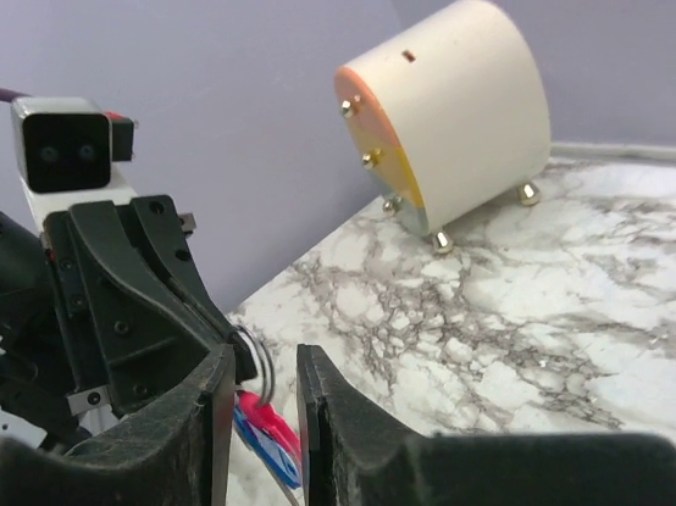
the blue tag @ [264, 445] from gripper fingertips	1.6 inches
the pink key @ [276, 422] L-R distance from jaws	Right by 0.1 inches
